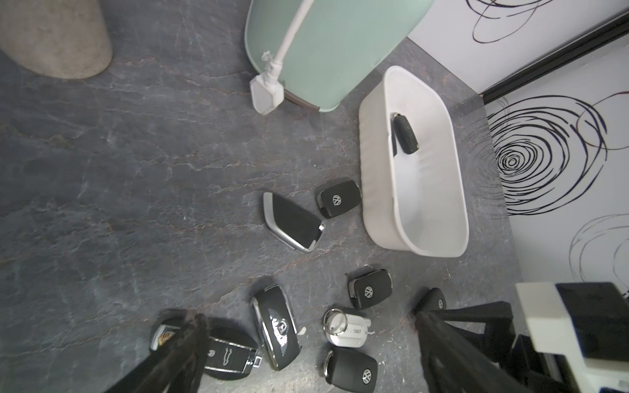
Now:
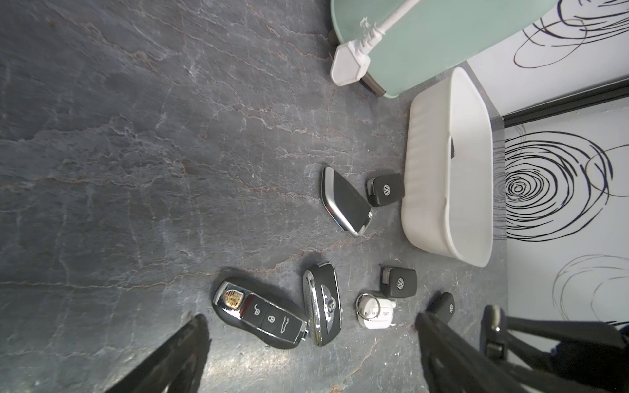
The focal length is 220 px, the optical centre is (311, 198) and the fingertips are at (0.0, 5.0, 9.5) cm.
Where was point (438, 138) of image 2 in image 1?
[381, 138]
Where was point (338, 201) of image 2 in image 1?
[280, 223]
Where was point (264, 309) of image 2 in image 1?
[202, 344]
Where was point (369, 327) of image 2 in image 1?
[336, 342]
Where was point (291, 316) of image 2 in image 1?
[234, 347]
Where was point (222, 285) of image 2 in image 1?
[159, 328]
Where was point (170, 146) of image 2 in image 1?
[94, 210]
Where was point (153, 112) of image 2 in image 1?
[73, 184]
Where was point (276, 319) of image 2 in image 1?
[217, 352]
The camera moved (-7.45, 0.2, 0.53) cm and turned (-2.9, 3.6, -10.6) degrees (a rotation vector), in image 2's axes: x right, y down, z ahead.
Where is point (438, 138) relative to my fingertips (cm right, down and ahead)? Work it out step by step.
In image 1: (381, 138)
Lens distortion: small
Without the rotation = (381, 138) rotated by (2.9, -3.6, 10.6) degrees = (378, 140)
Disparity in x = 378 - 438 = -60 px
Pixels from centre = 378 - 311 = 67 px
Depth = (focal length * move right - pixels from centre * move ahead) / disparity = (220 * (-7.45) - 67 * 0.53) / (-60) = (-1639 - 35.51) / (-60) = -1674.51 / (-60) = 27.9 cm
Right of the camera ≈ 16.0 cm
Down from the camera ≈ -7.2 cm
Offset = (right, down, depth) - fingertips = (16.0, -7.2, 27.9) - (0.0, 5.0, 9.5) = (16.0, -12.2, 18.4) cm
Would the fingertips close on that exact spot? no
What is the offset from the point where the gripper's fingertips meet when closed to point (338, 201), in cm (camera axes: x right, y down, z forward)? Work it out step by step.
In image 1: (280, 223)
Lens distortion: small
Without the rotation = (280, 223) rotated by (2.9, -3.6, 10.6) degrees = (263, 205)
Disparity in x = 263 - 338 = -75 px
Pixels from centre = 263 - 311 = -48 px
Depth = (focal length * move right - pixels from centre * move ahead) / disparity = (220 * (-7.45) - (-48) * 0.53) / (-75) = (-1639 - (-25.44)) / (-75) = -1613.56 / (-75) = 21.5 cm
Right of the camera = (x - centre x) * depth / focal length = (338 - 311) * 21.5 / 220 = 2.6 cm
Down from the camera = (y - centre y) * depth / focal length = (201 - 198) * 21.5 / 220 = 0.3 cm
Offset = (right, down, depth) - fingertips = (2.6, 0.3, 21.5) - (0.0, 5.0, 9.5) = (2.6, -4.7, 12.0) cm
Would the fingertips close on that exact spot? no
